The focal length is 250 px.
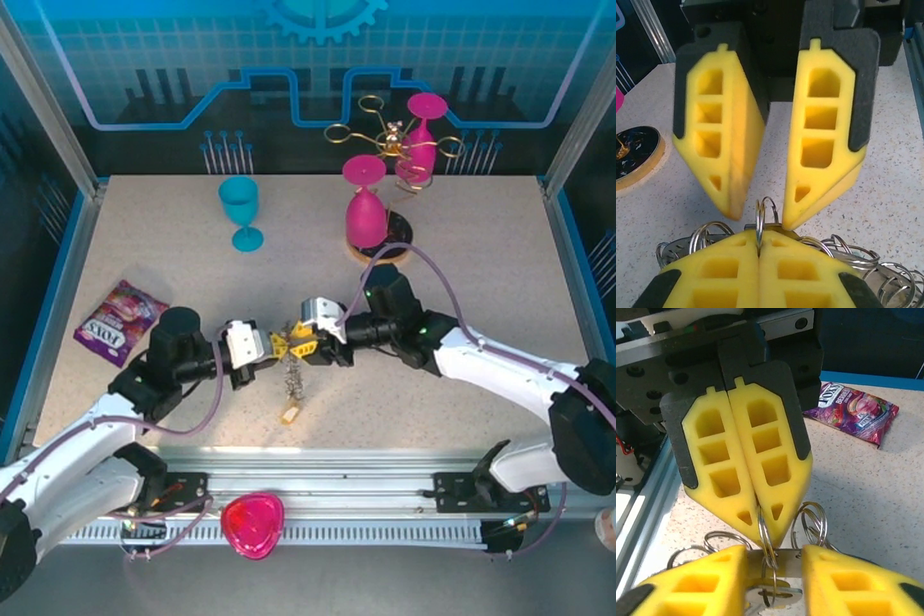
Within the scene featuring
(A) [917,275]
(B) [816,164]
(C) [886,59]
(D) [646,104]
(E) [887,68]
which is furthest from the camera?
(D) [646,104]

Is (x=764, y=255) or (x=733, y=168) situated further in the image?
(x=733, y=168)

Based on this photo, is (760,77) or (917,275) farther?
(917,275)

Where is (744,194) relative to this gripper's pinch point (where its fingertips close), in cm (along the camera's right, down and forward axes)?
(-0.7, -1.6, 1.9)

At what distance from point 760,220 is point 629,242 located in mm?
320

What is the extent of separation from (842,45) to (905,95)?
40.2 centimetres

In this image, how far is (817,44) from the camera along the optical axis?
85 mm

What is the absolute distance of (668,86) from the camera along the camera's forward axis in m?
0.661

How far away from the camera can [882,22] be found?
11.0 centimetres

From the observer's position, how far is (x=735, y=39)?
9.6cm

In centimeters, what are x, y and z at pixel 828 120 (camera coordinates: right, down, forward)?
(2.0, -1.1, 8.8)

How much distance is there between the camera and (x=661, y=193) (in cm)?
38.2

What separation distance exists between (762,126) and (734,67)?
0.171 feet

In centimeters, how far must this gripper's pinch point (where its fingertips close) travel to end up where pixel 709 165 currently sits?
3.5

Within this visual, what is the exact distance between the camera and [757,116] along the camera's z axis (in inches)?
5.08

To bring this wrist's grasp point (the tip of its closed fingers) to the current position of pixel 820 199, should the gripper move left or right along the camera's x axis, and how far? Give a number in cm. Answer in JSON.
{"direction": "right", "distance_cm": 2.1}

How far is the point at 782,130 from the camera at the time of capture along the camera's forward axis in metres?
0.430

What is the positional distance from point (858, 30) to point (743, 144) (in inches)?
2.36

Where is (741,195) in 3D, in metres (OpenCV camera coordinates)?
(-0.012, 0.018, 0.108)

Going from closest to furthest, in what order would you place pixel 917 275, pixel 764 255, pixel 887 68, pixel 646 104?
pixel 764 255
pixel 917 275
pixel 887 68
pixel 646 104

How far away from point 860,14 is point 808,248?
0.079 meters

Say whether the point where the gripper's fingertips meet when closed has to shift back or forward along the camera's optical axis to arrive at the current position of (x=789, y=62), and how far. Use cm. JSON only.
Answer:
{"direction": "forward", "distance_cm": 3.2}

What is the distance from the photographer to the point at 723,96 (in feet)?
0.305

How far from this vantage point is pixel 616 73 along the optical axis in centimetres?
66.6

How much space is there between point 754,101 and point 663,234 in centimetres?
27.9

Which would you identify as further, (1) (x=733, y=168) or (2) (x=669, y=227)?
(2) (x=669, y=227)

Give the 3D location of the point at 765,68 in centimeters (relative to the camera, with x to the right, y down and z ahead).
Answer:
(-0.2, -4.5, 13.0)
